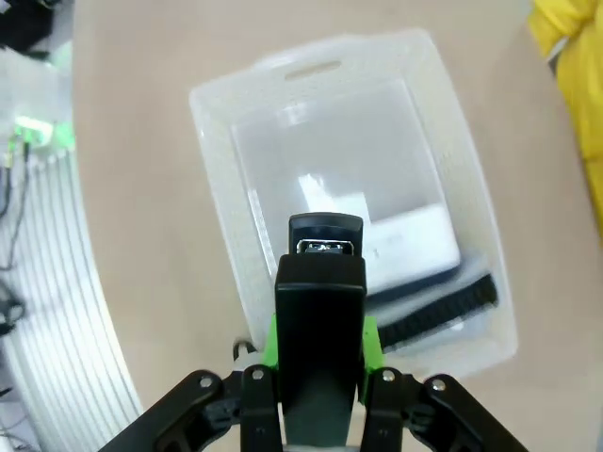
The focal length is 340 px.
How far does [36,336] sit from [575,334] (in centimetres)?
192.5

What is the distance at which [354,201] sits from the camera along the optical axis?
314 millimetres

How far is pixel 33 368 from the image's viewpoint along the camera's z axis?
1.32 m

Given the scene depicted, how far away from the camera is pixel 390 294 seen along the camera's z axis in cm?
26.3

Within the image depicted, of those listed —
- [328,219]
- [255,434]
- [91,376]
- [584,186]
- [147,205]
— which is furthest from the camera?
[91,376]

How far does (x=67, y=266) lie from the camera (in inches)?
48.32

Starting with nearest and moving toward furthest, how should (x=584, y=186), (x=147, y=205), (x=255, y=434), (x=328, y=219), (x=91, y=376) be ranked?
(x=255, y=434)
(x=328, y=219)
(x=584, y=186)
(x=147, y=205)
(x=91, y=376)

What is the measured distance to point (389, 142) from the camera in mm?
306

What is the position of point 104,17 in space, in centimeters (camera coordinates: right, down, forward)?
(-29.3, -33.5, 38.9)

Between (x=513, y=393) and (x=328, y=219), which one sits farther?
(x=513, y=393)

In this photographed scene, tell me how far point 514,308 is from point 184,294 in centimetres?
34.1

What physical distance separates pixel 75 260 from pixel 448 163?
1408 mm

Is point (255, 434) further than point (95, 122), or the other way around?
point (95, 122)

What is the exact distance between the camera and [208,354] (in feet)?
1.16

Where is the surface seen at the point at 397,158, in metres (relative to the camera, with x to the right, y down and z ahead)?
(0.094, -0.072, 0.304)

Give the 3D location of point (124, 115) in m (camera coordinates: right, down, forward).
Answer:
(-0.214, -0.151, 0.375)

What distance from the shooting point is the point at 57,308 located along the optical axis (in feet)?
4.10

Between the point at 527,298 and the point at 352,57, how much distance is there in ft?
0.95

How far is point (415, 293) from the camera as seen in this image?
0.848 ft

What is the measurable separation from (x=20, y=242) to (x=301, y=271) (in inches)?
71.89

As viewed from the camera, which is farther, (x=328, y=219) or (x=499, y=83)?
(x=499, y=83)

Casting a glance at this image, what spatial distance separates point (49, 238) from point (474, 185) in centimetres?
159.4

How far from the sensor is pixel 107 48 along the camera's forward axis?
384 millimetres
